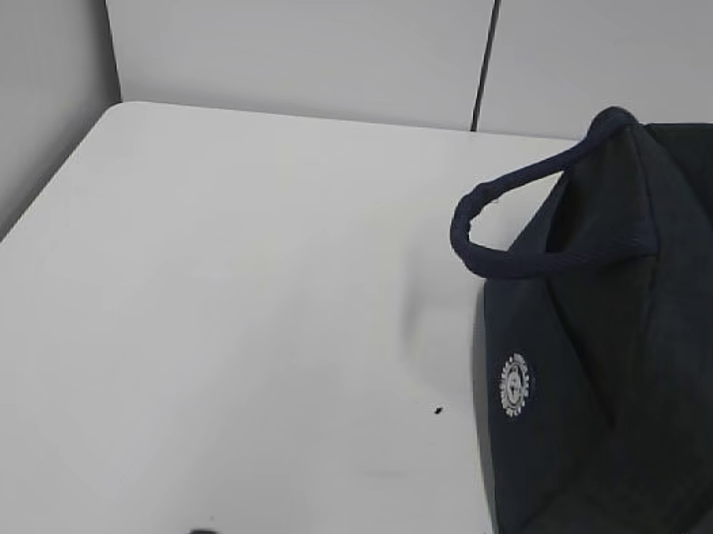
(1) What depth would a depth sensor at the camera report for the lunch bag at (x=635, y=359)?
[1] 48.8 cm
[2] 31.0 cm
Solution: 2
(2) what depth is the surface at (x=250, y=138) at
[1] 143.6 cm
[2] 274.4 cm
[3] 75.2 cm
[4] 524.4 cm
Solution: 3
(3) Is the surface at (x=677, y=205) nearer to the point the photo was taken from than the surface at (x=437, y=0)?
[1] Yes
[2] No
Solution: 1
(4) Camera distance of the surface at (x=270, y=445)?
[1] 46.0 cm
[2] 66.9 cm
[3] 31.7 cm
[4] 21.8 cm
Solution: 1
(5) Work out how far the surface at (x=317, y=267) is from the camera's viewpoint.
[1] 432.6 cm
[2] 223.0 cm
[3] 59.2 cm
[4] 114.9 cm
Solution: 3
(6) From the camera, how far is the surface at (x=529, y=461)?
[1] 24.3 cm
[2] 37.9 cm
Solution: 2
(7) What's the z-distance of the surface at (x=319, y=354) from the camera?
[1] 32.9 cm
[2] 51.9 cm
[3] 20.8 cm
Solution: 2
